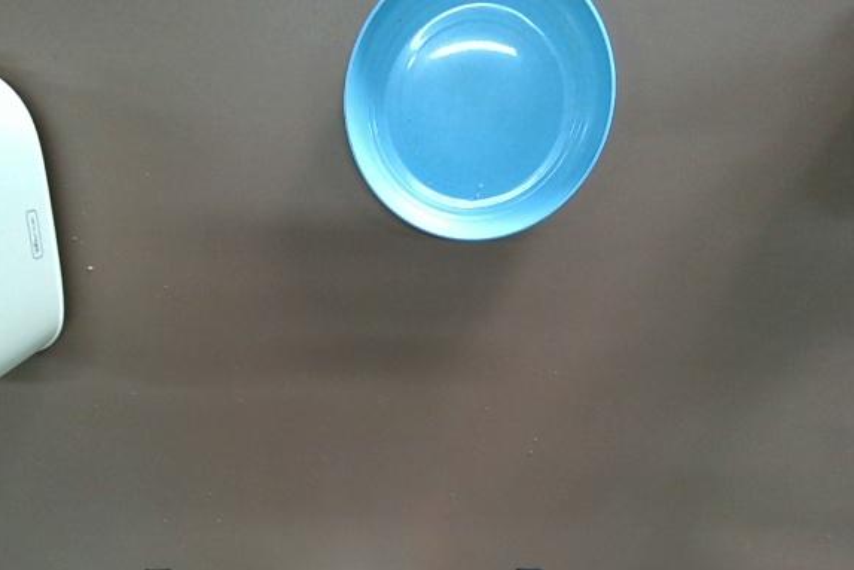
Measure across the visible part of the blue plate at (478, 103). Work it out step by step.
Actual size ≈ 19.6 cm
Edge pixels: (345, 119), (610, 119)
Apparent size = 610 - 345 = 265 px
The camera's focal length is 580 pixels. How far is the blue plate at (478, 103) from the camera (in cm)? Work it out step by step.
Distance = focal length * actual size / apparent size = 580 * 19.6 / 265 = 42.9 cm
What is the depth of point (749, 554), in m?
0.63
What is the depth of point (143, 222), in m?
0.48
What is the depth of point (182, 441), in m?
0.58
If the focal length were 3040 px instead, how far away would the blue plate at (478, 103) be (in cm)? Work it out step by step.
Distance = focal length * actual size / apparent size = 3040 * 19.6 / 265 = 224.8 cm
